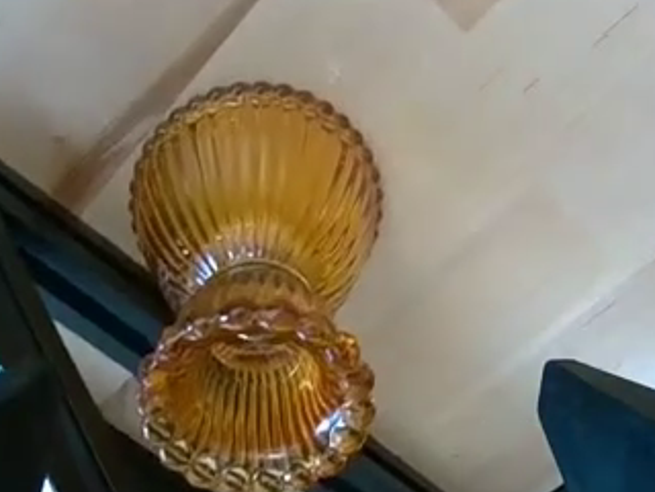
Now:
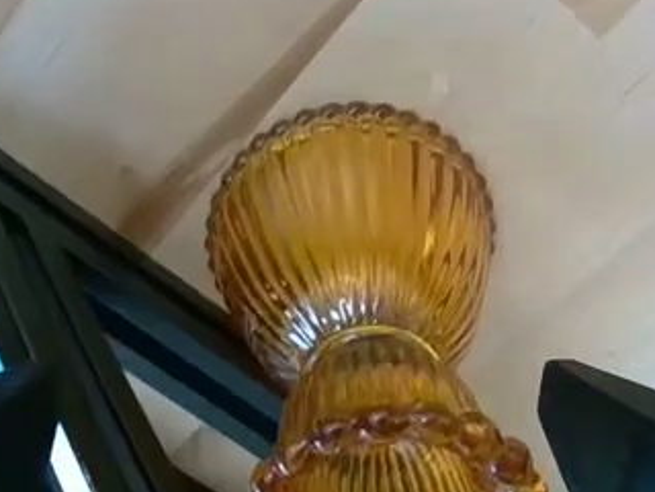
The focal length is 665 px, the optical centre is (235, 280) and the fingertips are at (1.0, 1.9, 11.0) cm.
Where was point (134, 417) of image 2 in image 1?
[65, 367]
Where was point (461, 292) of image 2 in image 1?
[347, 247]
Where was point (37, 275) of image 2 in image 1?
out of view
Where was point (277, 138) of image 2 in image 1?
[191, 112]
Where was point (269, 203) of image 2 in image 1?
[180, 168]
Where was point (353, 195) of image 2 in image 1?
[251, 161]
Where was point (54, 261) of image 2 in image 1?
out of view
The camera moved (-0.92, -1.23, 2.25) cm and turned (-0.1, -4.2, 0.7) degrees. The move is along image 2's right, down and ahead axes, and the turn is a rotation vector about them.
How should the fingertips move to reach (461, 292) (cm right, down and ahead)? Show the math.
In image 1: (347, 247)
Lens distortion: small
Without the rotation = (347, 247) rotated by (0.1, 4.2, -0.7) degrees = (397, 244)
Parallax in x = 397 − 461 = -64 px
Pixels from centre = 397 − 235 = 162 px
Depth = (focal length × move right − pixels from centre × move ahead) ÷ parallax = (665 × (-0.92) − 162 × 2.25) ÷ (-64) = (-611.8 − 364.5) ÷ (-64) = -976.3 ÷ (-64) = 15.3 cm
Right of the camera = (x − centre x) × depth ÷ focal length = (461 − 235) × 15.3 ÷ 665 = 5.2 cm
Down from the camera = (y − centre y) × depth ÷ focal length = (292 − 280) × 15.3 ÷ 665 = 0.3 cm
From the fingertips = (right, down, depth) − fingertips = (5.2, 0.3, 15.3) − (1.0, 1.9, 11.0) = (4.2, -1.6, 4.3) cm
Would closing now pinch that exact spot? no
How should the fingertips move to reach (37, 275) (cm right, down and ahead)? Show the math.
In image 1: out of view, so can't triangulate
Depth by eye ≈ 14.2 cm
Right of the camera = (x − centre x) × depth ÷ focal length = (37 − 235) × 14.2 ÷ 665 = -4.2 cm
Down from the camera = (y − centre y) × depth ÷ focal length = (275 − 280) × 14.2 ÷ 665 = -0.1 cm
From the fingertips = (right, down, depth) − fingertips = (-4.2, -0.1, 14.2) − (1.0, 1.9, 11.0) = (-5.2, -2.0, 3.2) cm
Would closing now pinch that exact spot? no
